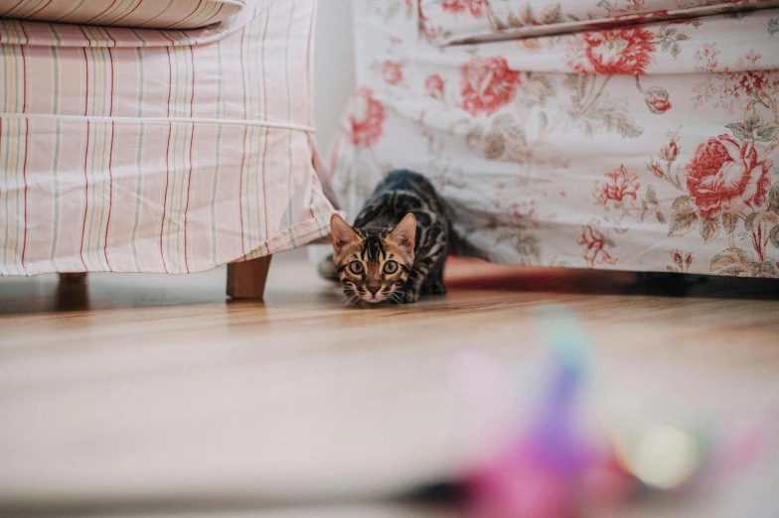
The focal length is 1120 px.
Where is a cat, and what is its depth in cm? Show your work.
Pixel: (392, 243)
Opposite edges: (353, 301), (432, 186)
Apparent size = sqrt((432 - 353)**2 + (301 - 186)**2) = 140 px
True size ~ 14.0 cm
Distance = focal length * true size / apparent size = 1120 * 14.0 / 140 = 112.0 cm
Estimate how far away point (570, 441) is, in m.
0.68
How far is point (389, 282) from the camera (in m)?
1.08
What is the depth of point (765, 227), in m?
1.03
